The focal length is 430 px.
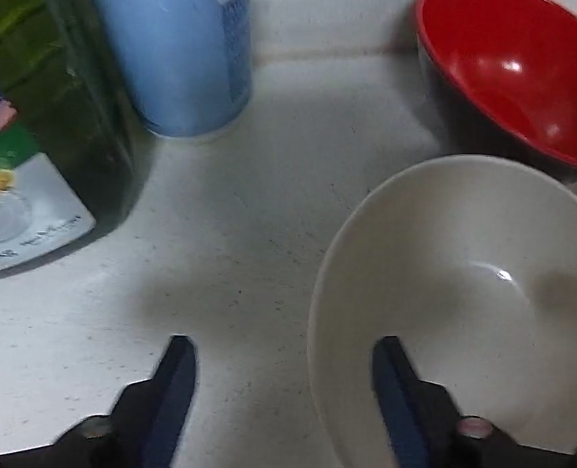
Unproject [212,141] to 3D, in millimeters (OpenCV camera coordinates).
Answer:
(-34, -41, 185)

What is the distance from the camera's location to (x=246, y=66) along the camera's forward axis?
0.513ft

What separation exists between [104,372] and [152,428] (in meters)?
0.084

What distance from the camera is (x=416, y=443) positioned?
0.074m

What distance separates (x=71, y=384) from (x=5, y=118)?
0.107 metres

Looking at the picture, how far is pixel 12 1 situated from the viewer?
6.3 cm

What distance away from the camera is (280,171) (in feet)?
0.595

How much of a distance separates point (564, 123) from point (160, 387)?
0.220 metres

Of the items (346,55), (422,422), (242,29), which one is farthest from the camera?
(346,55)

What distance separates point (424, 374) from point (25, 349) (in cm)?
15.8

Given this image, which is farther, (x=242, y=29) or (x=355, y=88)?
(x=355, y=88)

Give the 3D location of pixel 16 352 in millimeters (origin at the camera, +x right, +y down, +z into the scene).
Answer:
(-112, 49, 147)

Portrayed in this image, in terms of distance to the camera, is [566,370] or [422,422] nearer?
[422,422]

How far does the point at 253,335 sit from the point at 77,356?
0.070 m

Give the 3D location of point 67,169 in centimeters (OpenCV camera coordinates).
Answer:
(-6.3, -1.8, 11.0)

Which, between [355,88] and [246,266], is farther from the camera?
[355,88]

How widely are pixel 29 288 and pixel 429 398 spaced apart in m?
0.159

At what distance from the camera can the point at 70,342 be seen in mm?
150

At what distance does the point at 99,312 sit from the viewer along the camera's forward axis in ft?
0.511

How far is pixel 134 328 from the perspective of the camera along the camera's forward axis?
154mm

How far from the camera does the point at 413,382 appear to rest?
0.090 meters

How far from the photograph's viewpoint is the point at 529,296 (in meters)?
0.160

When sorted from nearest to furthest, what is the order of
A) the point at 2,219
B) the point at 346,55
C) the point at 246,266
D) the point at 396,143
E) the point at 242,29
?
1. the point at 2,219
2. the point at 242,29
3. the point at 246,266
4. the point at 396,143
5. the point at 346,55
